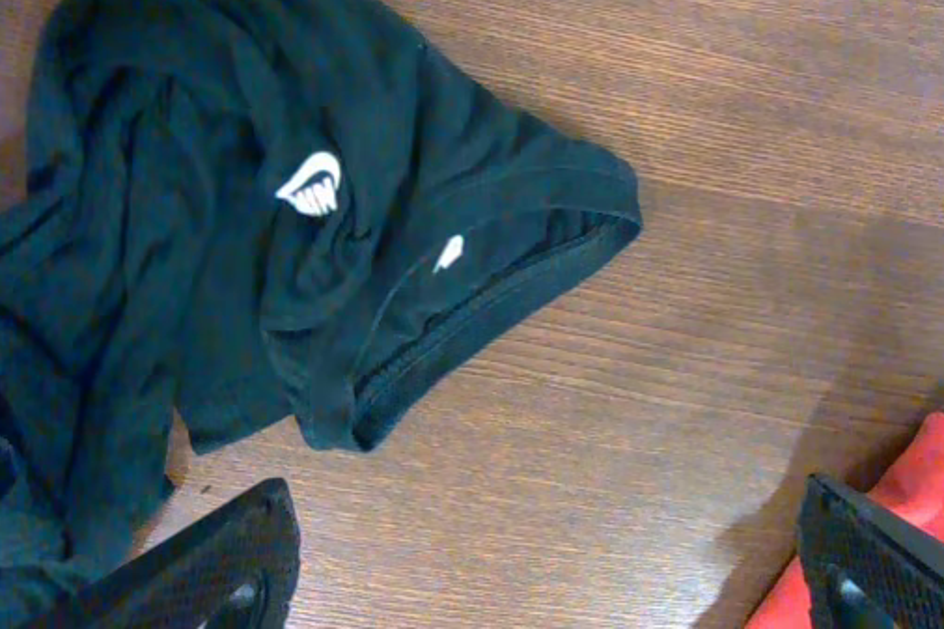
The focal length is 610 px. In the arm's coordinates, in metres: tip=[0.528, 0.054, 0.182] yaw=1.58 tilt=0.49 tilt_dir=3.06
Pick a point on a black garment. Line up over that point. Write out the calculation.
Black garment: at (221, 275)
Spot straight below the gripper: (529, 379)
Offset right in the image ≈ -0.138 m
Offset up in the image ≈ 0.046 m
Image right, in the arm's axes = (cos(yaw), sin(yaw)) = (cos(1.58), sin(1.58)) = (-0.009, 1.000)
Image up, in the arm's axes = (-sin(yaw), cos(yaw)) = (-1.000, -0.009)
Move = offset right * image right + offset up * image up = -0.138 * (-0.009, 1.000) + 0.046 * (-1.000, -0.009) = (-0.045, -0.138) m
New position = tip + move = (0.528, 0.054) + (-0.045, -0.138) = (0.483, -0.084) m
Distance to move = sqrt((-0.045)^2 + (-0.138)^2) = 0.145 m
Already lined up (within 0.02 m)? 0.145 >= 0.02, so no
